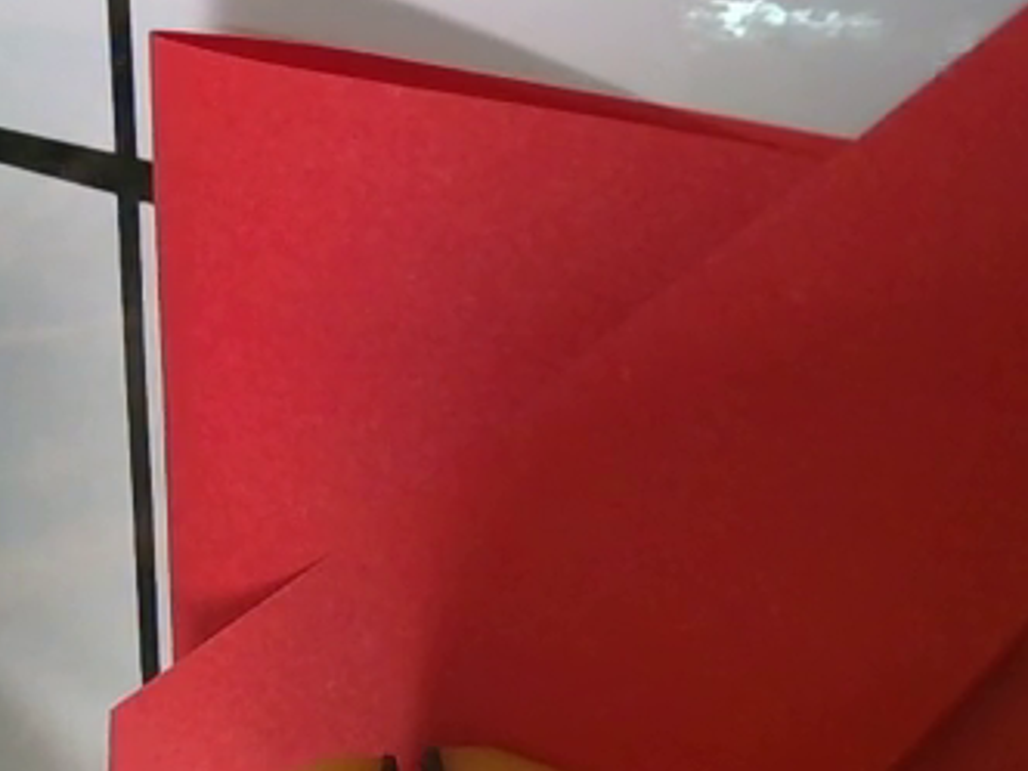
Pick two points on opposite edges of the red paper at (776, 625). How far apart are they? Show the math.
Physical size ≈ 3.0 cm
Edges: (574, 362), (887, 770)
Size in the image = sqrt((887 - 574)^2 + (770 - 362)^2) = 514 px
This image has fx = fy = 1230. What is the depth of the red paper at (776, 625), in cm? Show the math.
Distance = focal length * physical size / size in the image = 1230 * 3.0 / 514 = 7.2 cm
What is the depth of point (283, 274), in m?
0.099
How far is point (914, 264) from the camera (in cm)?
6.2
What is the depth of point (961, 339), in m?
0.061
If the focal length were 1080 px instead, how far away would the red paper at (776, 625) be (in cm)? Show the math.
Distance = focal length * physical size / size in the image = 1080 * 3.0 / 514 = 6.3 cm
